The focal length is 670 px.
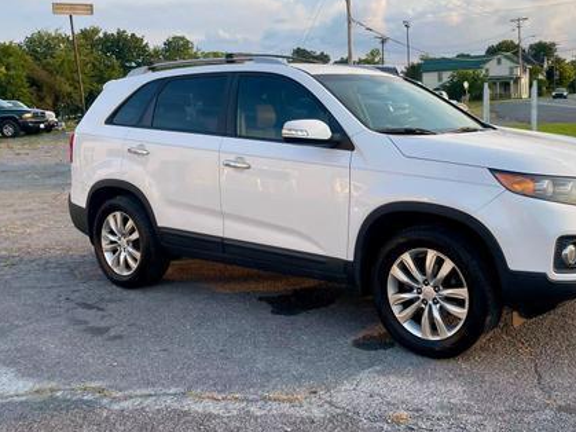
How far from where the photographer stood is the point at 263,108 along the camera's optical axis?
4.73 m

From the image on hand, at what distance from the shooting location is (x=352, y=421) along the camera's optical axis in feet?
10.8

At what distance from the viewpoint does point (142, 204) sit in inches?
215

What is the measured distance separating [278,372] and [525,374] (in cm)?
141

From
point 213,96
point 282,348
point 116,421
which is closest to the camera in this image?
point 116,421

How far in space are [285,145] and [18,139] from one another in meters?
24.1

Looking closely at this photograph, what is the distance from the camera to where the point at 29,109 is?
28.2 m

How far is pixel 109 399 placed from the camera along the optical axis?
370 centimetres

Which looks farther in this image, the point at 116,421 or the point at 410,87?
the point at 410,87

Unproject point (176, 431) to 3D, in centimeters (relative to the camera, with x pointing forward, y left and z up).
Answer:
(331, 53, -104)

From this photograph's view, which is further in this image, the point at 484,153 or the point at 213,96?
the point at 213,96

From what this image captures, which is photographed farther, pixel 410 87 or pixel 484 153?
pixel 410 87

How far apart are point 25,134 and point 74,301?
24.8 meters

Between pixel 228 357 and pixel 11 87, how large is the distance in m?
60.1

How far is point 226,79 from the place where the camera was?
4.98 metres

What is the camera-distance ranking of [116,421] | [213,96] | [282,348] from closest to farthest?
[116,421] < [282,348] < [213,96]

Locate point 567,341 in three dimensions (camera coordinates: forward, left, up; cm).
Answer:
(410, -176, -80)

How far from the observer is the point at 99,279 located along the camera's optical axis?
239 inches

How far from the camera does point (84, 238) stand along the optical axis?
7.70m

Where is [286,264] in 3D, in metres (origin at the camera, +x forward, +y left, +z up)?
(4.55, 0.01, -0.33)

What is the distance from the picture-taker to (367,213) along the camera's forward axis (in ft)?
13.2

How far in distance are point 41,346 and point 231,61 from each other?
2.40 meters

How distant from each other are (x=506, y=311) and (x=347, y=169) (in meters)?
1.56
